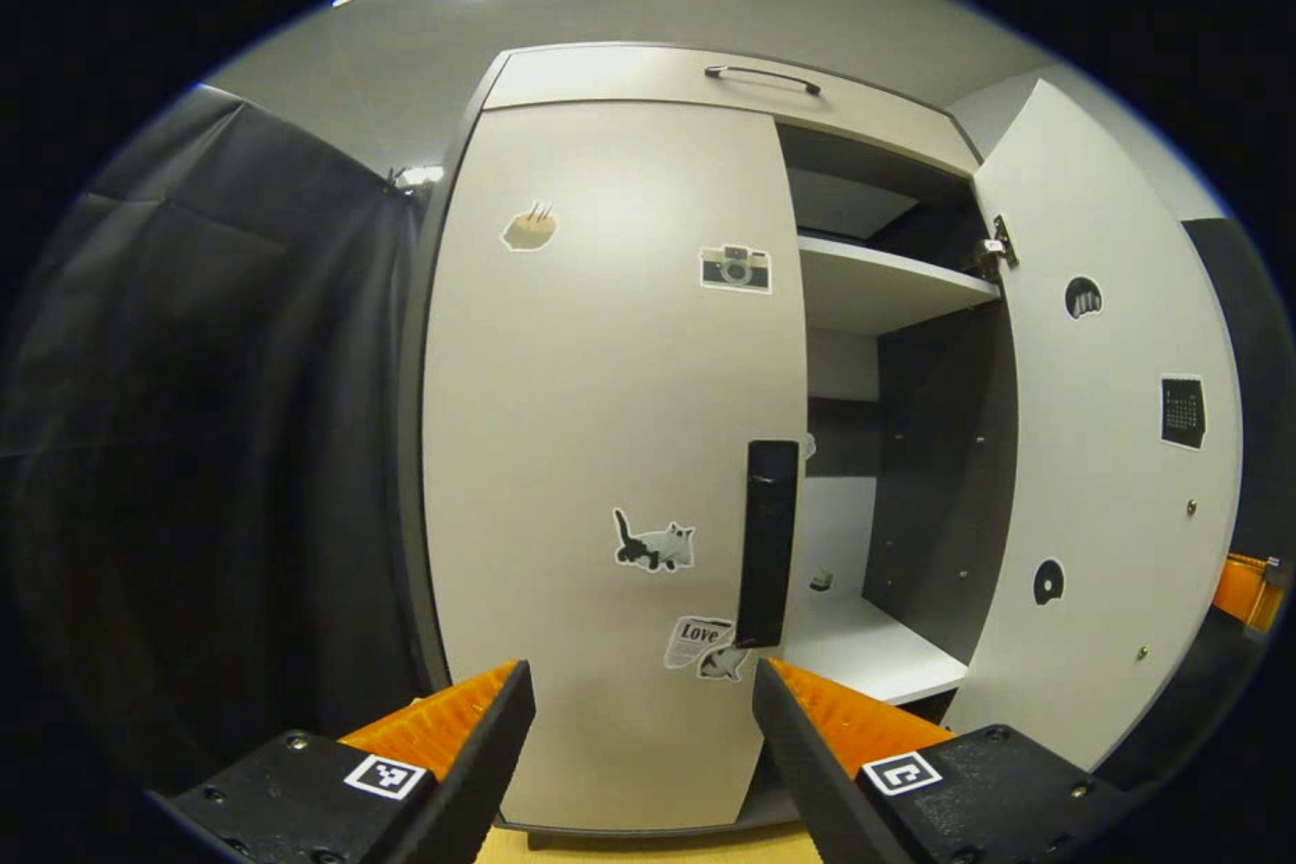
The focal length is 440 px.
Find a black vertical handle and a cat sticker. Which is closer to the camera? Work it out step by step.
Black vertical handle: pixel (775, 457), depth ≈ 23.6 cm
Cat sticker: pixel (658, 551), depth ≈ 27.4 cm
Comparison: 23.6 < 27.4
Closer: black vertical handle
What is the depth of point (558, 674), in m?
0.275
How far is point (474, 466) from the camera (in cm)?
25.9
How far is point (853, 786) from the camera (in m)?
0.061
